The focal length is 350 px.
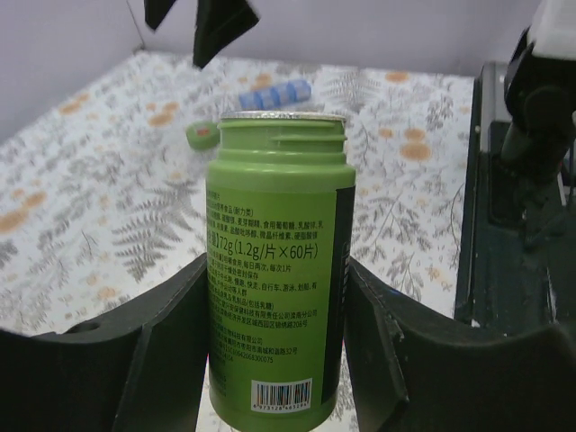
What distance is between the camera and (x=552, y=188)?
1.274 ft

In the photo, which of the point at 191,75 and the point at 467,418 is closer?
the point at 467,418

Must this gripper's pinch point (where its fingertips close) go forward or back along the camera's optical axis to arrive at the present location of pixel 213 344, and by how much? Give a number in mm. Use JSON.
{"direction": "back", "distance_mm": 32}

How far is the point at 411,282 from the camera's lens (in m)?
0.331

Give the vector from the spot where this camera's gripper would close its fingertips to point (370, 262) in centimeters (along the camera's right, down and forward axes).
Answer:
(9.0, 2.5, 20.1)

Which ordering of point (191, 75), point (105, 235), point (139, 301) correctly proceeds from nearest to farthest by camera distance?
point (139, 301) < point (105, 235) < point (191, 75)

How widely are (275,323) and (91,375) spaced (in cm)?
5.8

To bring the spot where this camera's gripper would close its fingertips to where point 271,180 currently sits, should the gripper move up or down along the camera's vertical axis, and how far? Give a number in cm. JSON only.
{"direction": "up", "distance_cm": 2.8}

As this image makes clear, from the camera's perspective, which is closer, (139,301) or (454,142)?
(139,301)

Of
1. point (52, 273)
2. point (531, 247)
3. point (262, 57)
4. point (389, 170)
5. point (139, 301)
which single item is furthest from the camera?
point (262, 57)

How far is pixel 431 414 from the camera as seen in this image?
6.3 centimetres

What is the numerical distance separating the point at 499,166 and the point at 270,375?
42.6 cm

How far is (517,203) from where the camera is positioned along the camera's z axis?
1.249 feet

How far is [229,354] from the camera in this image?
11.1cm

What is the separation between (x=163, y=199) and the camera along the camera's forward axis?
0.445 m

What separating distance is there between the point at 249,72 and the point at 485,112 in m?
0.415

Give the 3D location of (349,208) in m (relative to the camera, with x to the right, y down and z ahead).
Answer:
(0.021, -0.003, 0.107)

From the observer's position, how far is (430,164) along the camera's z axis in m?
0.443

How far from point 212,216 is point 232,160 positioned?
18mm

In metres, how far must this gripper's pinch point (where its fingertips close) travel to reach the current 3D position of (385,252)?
0.234

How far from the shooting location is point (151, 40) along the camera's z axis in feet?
2.711

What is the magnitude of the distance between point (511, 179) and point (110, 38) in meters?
0.808

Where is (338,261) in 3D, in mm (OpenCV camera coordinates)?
(18, 13, 108)

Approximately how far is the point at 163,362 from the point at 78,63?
0.808 meters

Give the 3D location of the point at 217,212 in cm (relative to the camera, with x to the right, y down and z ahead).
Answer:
(-1.9, -0.2, 10.5)

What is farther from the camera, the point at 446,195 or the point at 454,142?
the point at 454,142

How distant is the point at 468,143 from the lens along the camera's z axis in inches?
18.34
